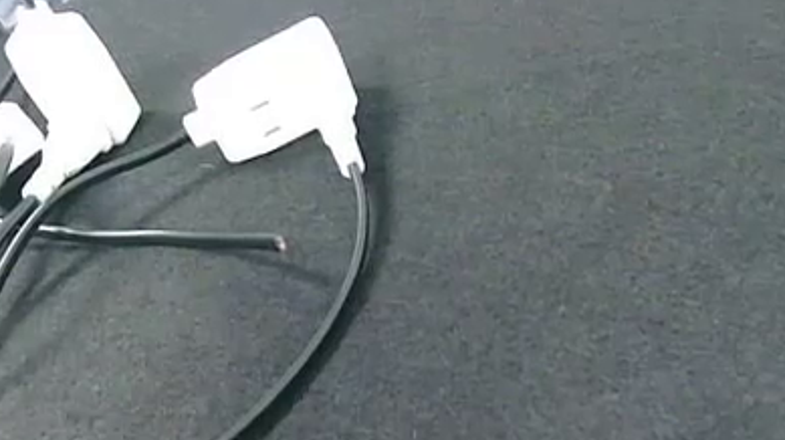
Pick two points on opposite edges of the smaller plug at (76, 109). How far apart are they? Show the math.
Actual size ≈ 5.2 cm
Edge pixels: (64, 11), (84, 165)
Size in pixels = sqrt((84 - 64)^2 + (165 - 11)^2) = 155 px
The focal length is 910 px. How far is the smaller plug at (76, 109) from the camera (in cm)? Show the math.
Distance = focal length * actual size / size in pixels = 910 * 5.2 / 155 = 30.5 cm
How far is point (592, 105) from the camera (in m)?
0.263
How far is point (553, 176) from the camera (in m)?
0.253
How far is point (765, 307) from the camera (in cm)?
20.9
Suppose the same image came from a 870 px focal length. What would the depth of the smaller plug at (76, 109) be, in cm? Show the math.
Distance = focal length * actual size / size in pixels = 870 * 5.2 / 155 = 29.2 cm
